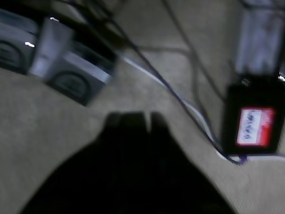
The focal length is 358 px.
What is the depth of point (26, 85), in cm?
65.3
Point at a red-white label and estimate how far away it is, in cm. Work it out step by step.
Pixel: (255, 122)
Opposite edges: (237, 124), (272, 129)
Span in the image = sqrt((272 - 237)**2 + (129 - 124)**2) = 35 px
Real span ~ 6.0 cm
Distance = focal length * real span / span in the image = 358 * 6.0 / 35 = 61.4 cm
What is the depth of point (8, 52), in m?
0.58
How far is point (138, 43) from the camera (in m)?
0.60
